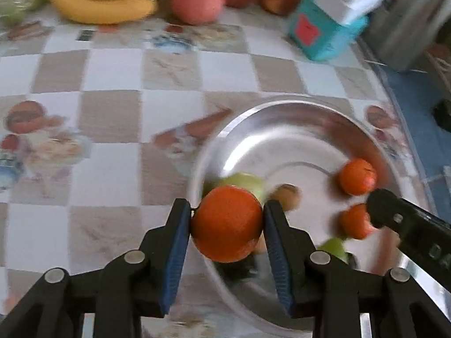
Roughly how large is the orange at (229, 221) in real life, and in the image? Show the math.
True size ≈ 3.5 cm
Edge pixels: (206, 257), (249, 191)
Apparent size = √((249 − 206)² + (257 − 191)²) = 79 px
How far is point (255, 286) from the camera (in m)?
0.207
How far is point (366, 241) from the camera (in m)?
0.247
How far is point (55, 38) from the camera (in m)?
0.287
